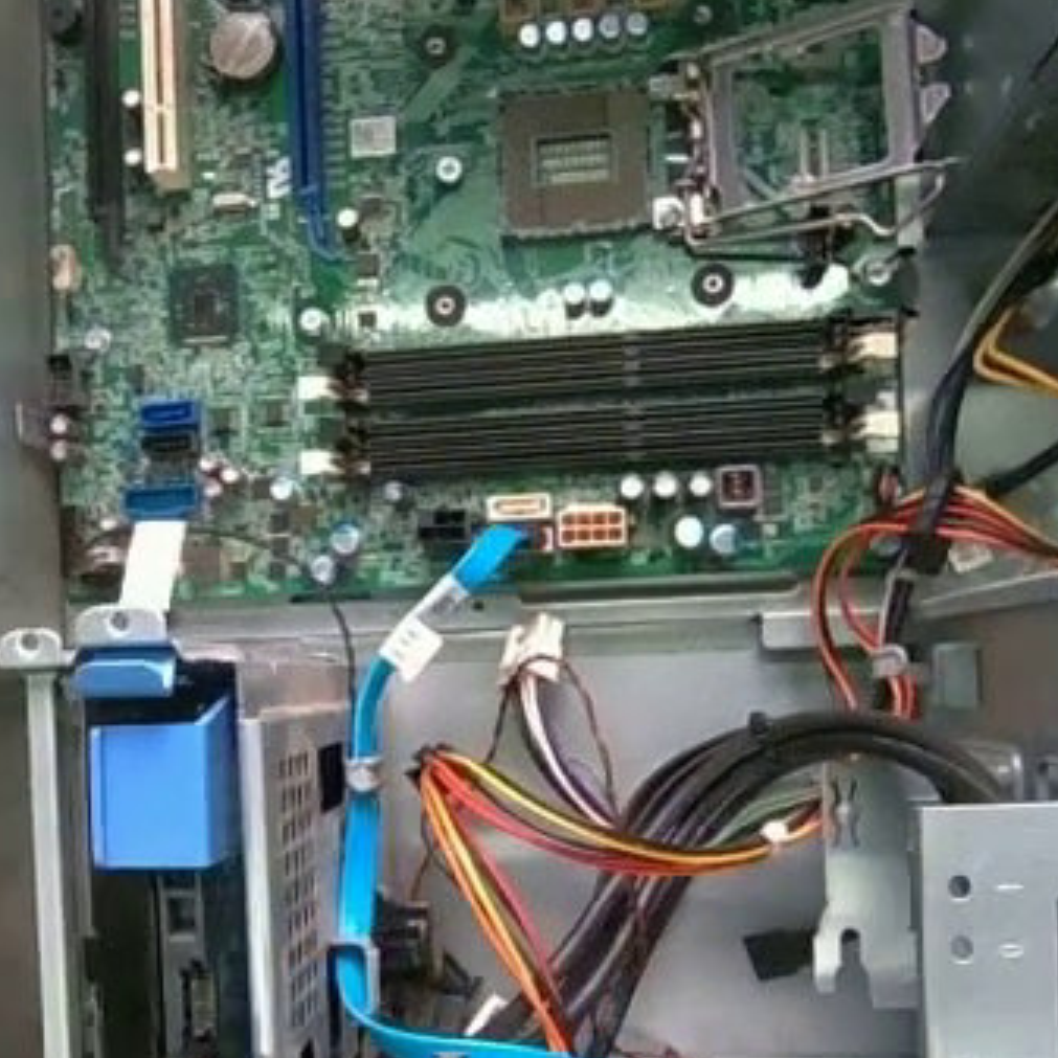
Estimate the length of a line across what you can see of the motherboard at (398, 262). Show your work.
Actual span ~ 24.4 cm
Opposite edges: (51, 262), (896, 262)
Span in pixels = 896 - 51 = 845 px
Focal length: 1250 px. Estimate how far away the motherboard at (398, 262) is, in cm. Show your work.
Distance from the camera = focal length * actual span / span in pixels = 1250 * 24.4 / 845 = 36.1 cm
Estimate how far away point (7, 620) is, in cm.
35.4
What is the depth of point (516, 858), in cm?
37.1
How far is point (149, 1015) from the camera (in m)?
0.23
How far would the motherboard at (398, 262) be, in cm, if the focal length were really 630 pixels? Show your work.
Distance from the camera = focal length * actual span / span in pixels = 630 * 24.4 / 845 = 18.2 cm
